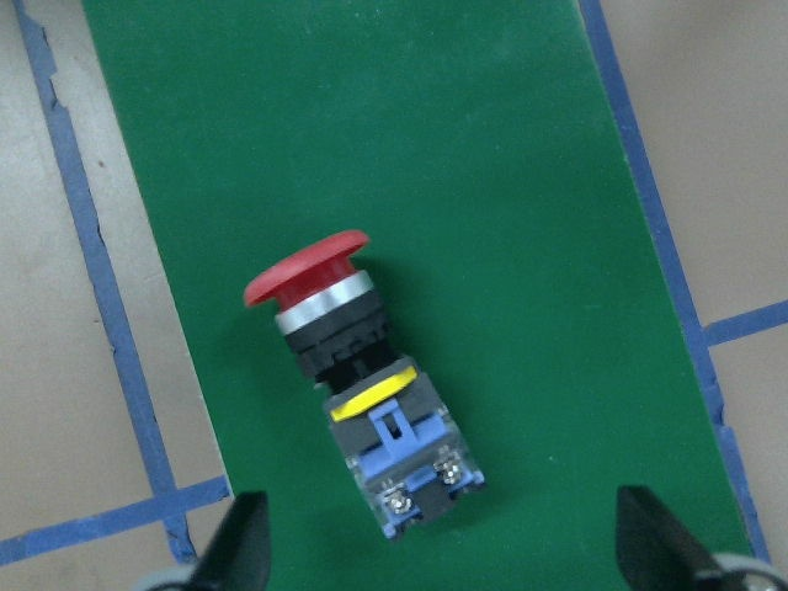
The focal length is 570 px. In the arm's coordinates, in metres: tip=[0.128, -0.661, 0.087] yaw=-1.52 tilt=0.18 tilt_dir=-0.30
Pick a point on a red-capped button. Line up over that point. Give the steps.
Red-capped button: pixel (315, 267)
Where the gripper would land: (439, 505)
Error right in the image: about -0.033 m
Error up in the image: about 0.067 m
Image right, in the arm's axes = (cos(yaw), sin(yaw)) = (cos(-1.52), sin(-1.52)) = (0.051, -0.999)
Image up, in the arm's axes = (-sin(yaw), cos(yaw)) = (0.999, 0.051)
Move = error right * image right + error up * image up = -0.033 * (0.051, -0.999) + 0.067 * (0.999, 0.051) = (0.065, 0.036) m
Goal = tip + move = (0.128, -0.661) + (0.065, 0.036) = (0.193, -0.625) m
Distance to move = sqrt(0.065^2 + 0.036^2) = 0.074 m
Lined up before moving (within 0.02 m)? 0.074 >= 0.02, so no
